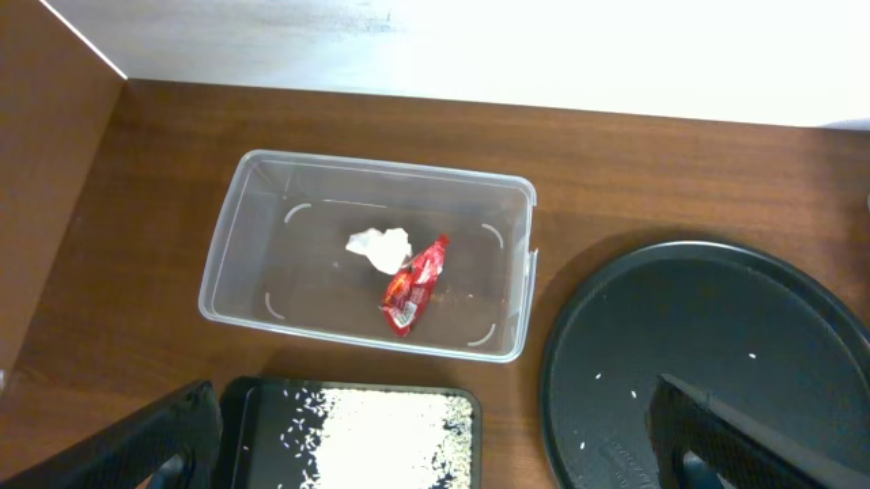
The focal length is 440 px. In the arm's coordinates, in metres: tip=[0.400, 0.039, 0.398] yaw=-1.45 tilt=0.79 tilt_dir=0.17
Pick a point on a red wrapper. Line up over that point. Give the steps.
Red wrapper: at (409, 291)
Spot straight below the gripper: (451, 399)
Offset right in the picture ≈ -0.047 m
Offset up in the picture ≈ 0.113 m
Picture right, in the arm's axes = (cos(yaw), sin(yaw)) = (cos(-1.45), sin(-1.45)) = (0.121, -0.993)
Picture up, in the arm's axes = (-sin(yaw), cos(yaw)) = (0.993, 0.121)
Move = offset right · picture right + offset up · picture up = -0.047 · (0.121, -0.993) + 0.113 · (0.993, 0.121) = (0.107, 0.060) m
Goal = tip + move = (0.400, 0.039) + (0.107, 0.060) = (0.507, 0.099) m
Length of the move = √(0.107² + 0.060²) = 0.123 m
Lined up before moving (within 0.02 m)? 0.123 ≥ 0.02, so no
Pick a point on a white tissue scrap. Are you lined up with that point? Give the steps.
White tissue scrap: at (385, 246)
Spot straight below the gripper: (451, 399)
Offset right in the picture ≈ -0.075 m
Offset up in the picture ≈ 0.162 m
Picture right, in the arm's axes = (cos(yaw), sin(yaw)) = (cos(-1.45), sin(-1.45)) = (0.121, -0.993)
Picture up, in the arm's axes = (-sin(yaw), cos(yaw)) = (0.993, 0.121)
Move = offset right · picture right + offset up · picture up = -0.075 · (0.121, -0.993) + 0.162 · (0.993, 0.121) = (0.152, 0.094) m
Goal = tip + move = (0.400, 0.039) + (0.152, 0.094) = (0.552, 0.133) m
Length of the move = √(0.152² + 0.094²) = 0.179 m
Lined up (within 0.02 m)? 0.179 ≥ 0.02, so no
